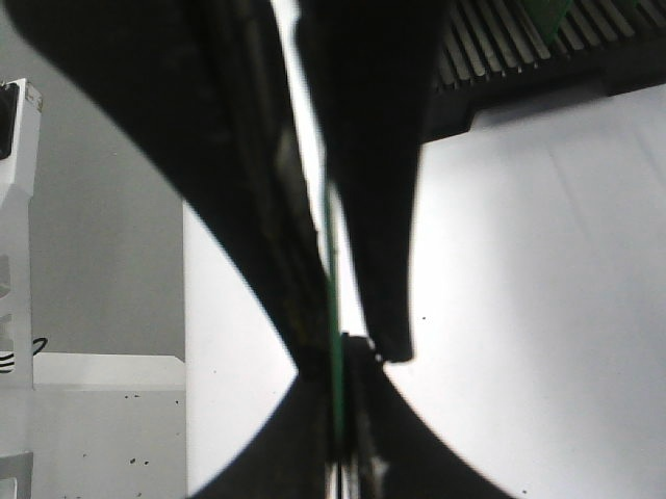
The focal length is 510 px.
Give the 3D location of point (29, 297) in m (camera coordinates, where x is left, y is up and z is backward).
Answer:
(0.276, -0.053, -0.462)

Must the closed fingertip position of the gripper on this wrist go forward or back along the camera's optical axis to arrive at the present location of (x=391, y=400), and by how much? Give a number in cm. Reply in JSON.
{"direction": "back", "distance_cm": 3.1}

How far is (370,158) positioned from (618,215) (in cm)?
23.9

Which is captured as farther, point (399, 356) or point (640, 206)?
point (640, 206)

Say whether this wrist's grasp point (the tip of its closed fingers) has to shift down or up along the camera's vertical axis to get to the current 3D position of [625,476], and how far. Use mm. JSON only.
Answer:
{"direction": "down", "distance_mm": 68}

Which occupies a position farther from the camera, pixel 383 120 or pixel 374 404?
pixel 374 404

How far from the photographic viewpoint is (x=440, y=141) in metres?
0.304

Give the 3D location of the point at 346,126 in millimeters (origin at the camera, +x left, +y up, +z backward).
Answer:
(-1, 14, -63)

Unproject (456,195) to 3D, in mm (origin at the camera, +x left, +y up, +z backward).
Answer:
(-67, 24, -286)

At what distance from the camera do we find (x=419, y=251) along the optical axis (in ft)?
0.911

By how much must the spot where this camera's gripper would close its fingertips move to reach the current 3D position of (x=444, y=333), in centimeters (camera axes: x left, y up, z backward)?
(-5.3, -1.6, -13.9)

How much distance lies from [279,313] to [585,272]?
8.43 inches

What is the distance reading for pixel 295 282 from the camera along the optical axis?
80mm

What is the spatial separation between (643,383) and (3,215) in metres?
0.434

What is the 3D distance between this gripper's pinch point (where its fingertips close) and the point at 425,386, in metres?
0.143

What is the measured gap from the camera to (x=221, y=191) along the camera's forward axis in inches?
2.57

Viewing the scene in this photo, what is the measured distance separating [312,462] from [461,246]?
21.7cm

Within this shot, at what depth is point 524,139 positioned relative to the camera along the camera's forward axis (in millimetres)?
291

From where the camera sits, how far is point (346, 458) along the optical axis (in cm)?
10.0

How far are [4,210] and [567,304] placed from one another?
1.308 feet

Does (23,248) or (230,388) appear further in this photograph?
(23,248)

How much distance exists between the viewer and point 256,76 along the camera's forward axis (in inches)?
2.55

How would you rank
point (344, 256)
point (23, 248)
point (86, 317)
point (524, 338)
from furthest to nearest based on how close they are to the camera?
point (86, 317)
point (23, 248)
point (344, 256)
point (524, 338)

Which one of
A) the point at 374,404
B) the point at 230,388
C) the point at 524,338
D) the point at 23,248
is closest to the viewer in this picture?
the point at 374,404

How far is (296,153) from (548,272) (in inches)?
8.35

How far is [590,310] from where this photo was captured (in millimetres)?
244

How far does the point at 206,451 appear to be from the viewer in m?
0.259
